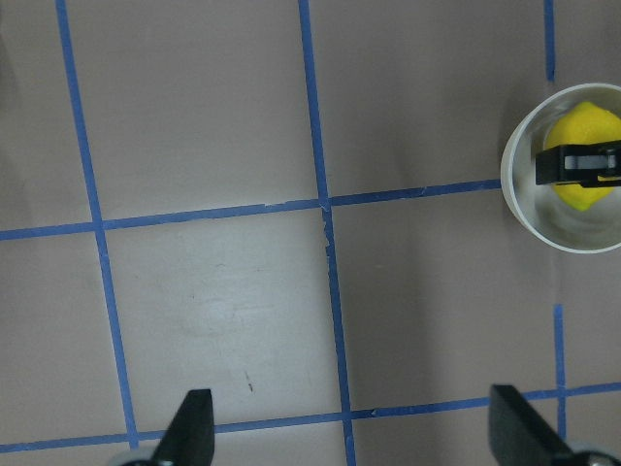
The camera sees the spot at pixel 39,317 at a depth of 19 in.
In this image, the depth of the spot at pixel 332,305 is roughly 19 in.
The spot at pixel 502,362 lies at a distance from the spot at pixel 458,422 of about 3 in.
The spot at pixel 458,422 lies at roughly 20 in from the camera.
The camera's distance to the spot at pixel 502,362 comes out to 19 in.
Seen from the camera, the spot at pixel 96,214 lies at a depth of 19 in.
